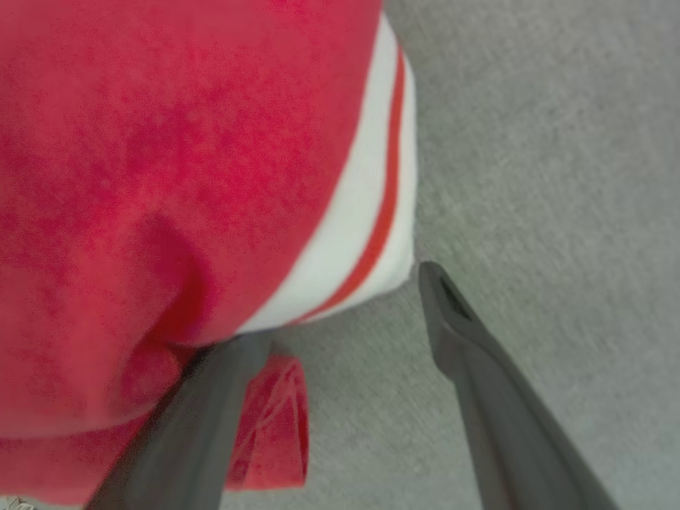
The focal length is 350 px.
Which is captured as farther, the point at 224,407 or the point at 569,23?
the point at 569,23

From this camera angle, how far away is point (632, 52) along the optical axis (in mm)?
93

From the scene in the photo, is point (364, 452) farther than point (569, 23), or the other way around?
point (364, 452)

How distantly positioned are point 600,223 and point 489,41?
0.225ft

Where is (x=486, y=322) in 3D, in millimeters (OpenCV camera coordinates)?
(51, 23, 119)

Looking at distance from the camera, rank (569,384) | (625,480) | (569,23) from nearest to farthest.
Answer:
(569,23), (569,384), (625,480)

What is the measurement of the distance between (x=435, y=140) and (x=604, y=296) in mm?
86

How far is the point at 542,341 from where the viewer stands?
125 mm

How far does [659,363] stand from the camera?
0.447 ft

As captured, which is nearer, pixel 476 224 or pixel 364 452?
pixel 476 224

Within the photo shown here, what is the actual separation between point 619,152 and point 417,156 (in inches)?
2.55

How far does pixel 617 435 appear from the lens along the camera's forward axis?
0.150 m

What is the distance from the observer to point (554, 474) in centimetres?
5.3

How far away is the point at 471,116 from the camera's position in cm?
9.5

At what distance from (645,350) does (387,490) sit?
12.2 cm

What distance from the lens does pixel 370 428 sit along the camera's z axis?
0.133 metres

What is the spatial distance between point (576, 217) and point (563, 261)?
1.5cm

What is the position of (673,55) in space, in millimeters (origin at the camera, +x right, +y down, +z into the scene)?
(99, -59, 95)

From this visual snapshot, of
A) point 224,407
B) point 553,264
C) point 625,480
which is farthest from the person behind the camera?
point 625,480

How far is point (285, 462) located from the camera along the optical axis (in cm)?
10.9

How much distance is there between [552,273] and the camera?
11.5 centimetres

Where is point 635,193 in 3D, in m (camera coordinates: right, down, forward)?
(0.096, -0.020, 0.108)

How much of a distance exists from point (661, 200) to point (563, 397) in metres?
0.082
